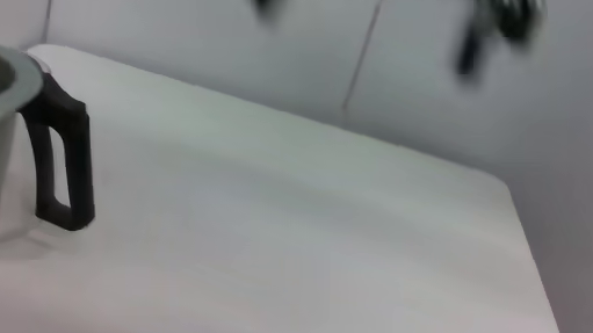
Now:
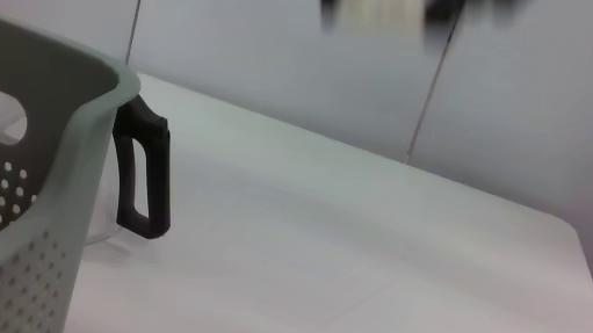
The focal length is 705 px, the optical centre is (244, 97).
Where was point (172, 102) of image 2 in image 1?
[95, 75]
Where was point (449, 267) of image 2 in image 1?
[385, 234]
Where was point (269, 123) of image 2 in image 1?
[200, 93]
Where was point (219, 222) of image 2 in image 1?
[149, 204]
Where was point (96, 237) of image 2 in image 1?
[14, 232]
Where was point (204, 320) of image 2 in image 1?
[135, 314]
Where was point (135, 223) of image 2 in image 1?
[56, 214]
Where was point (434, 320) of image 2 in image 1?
[371, 292]
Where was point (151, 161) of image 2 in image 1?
[70, 149]
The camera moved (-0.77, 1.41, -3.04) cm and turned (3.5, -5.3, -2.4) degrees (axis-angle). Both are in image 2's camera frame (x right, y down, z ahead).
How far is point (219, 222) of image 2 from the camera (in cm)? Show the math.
Same point in image 1: (149, 204)
Lens distortion: small
Without the rotation = (149, 204) rotated by (-3.5, 5.3, 2.4) degrees = (209, 245)
Parallax in y = 245 - 222 = 23 px
Pixels from centre = 245 - 97 = 148 px
Depth = (focal length × move down - pixels from centre × move ahead) / parallax = (705 × 1.41 - 148 × (-3.04)) / 23 = (994.05 - (-449.92)) / 23 = 1443.97 / 23 = 62.8 cm
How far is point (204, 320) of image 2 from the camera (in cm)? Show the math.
Same point in image 1: (135, 314)
Lens distortion: small
Without the rotation = (135, 314) rotated by (-3.5, 5.3, 2.4) degrees = (190, 356)
Parallax in y = 356 - 320 = 36 px
Pixels from centre = 356 - 97 = 259 px
Depth = (focal length × move down - pixels from centre × move ahead) / parallax = (705 × 1.41 - 259 × (-3.04)) / 36 = (994.05 - (-787.36)) / 36 = 1781.41 / 36 = 49.5 cm
